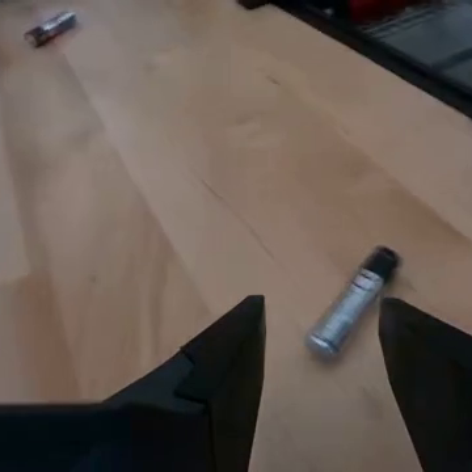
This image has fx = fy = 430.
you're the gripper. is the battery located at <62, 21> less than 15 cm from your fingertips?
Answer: No
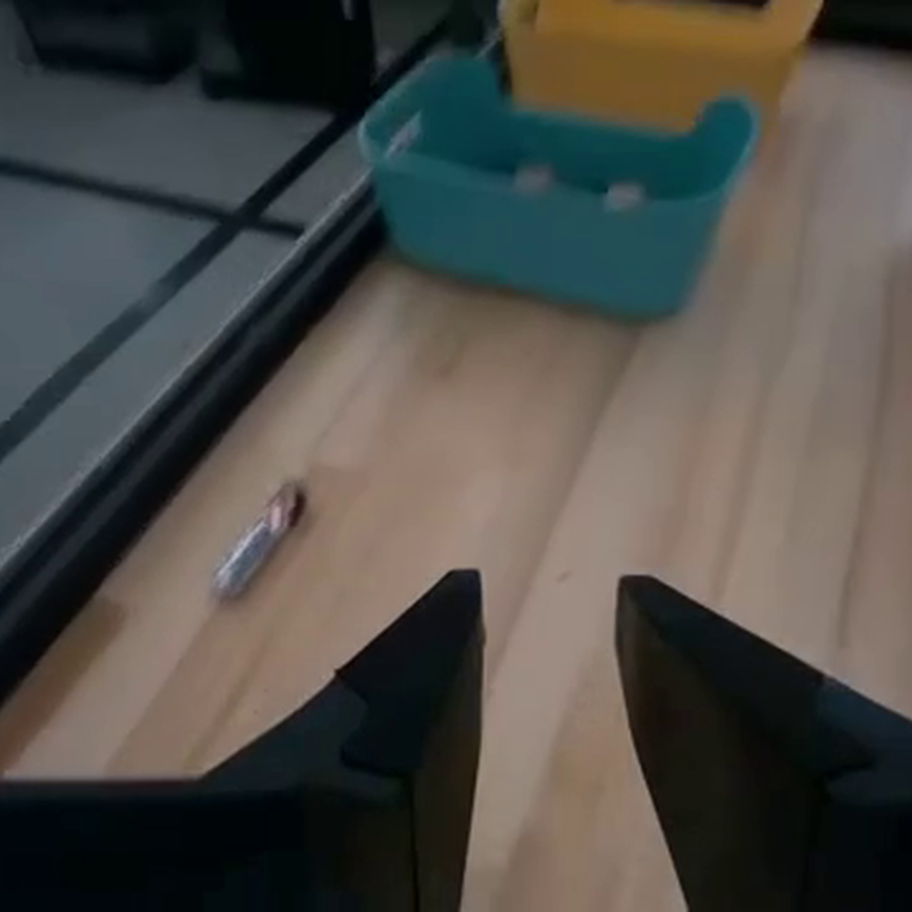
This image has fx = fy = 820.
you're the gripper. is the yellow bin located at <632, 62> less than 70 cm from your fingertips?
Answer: Yes
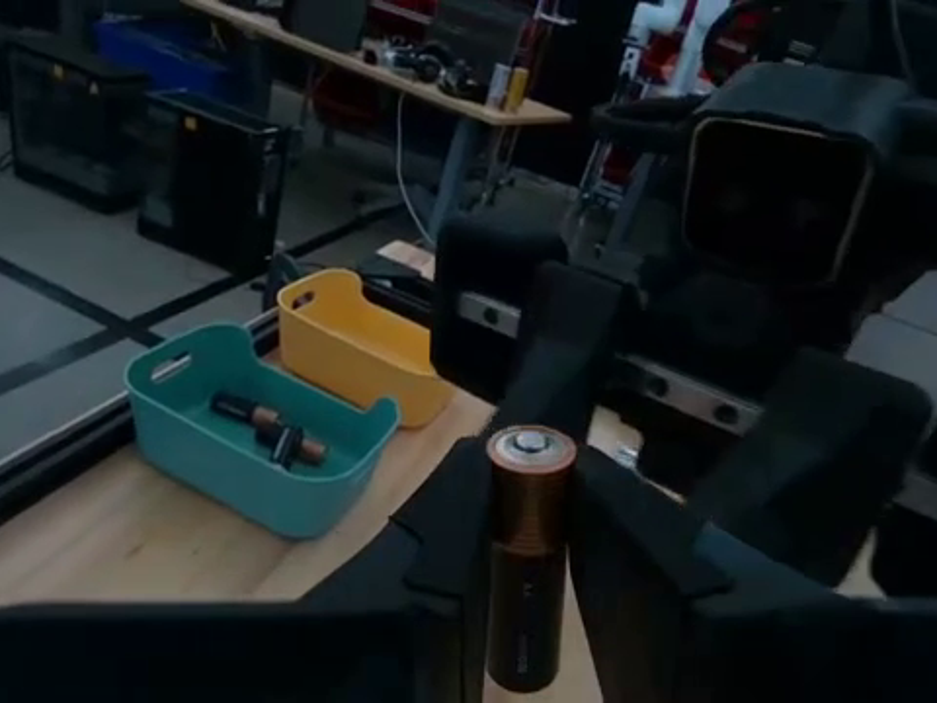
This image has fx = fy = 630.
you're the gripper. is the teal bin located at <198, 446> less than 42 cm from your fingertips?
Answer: Yes
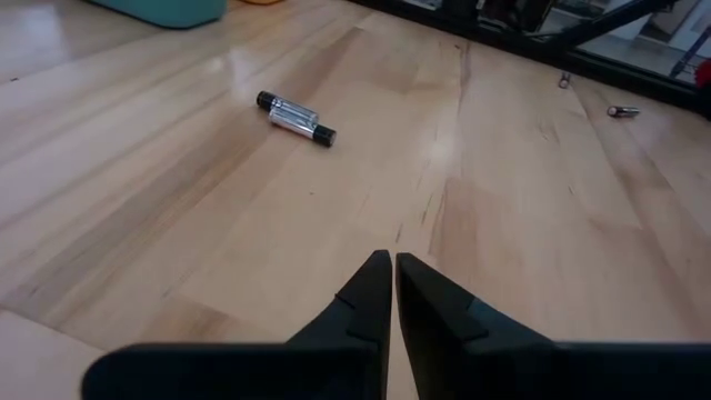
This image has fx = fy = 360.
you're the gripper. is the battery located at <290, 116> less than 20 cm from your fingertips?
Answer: Yes
